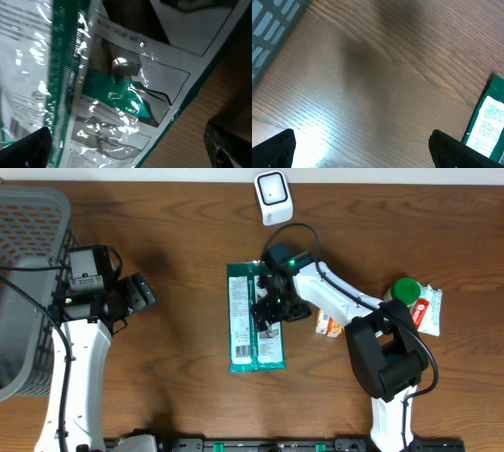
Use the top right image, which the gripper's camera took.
**what's the forward distance to the package at (491,123) from the fingertips along the gripper's pointing direction**
The package at (491,123) is 14.1 cm ahead.

**To grab the package at (491,123), do I steer left or right?**
Should be right.

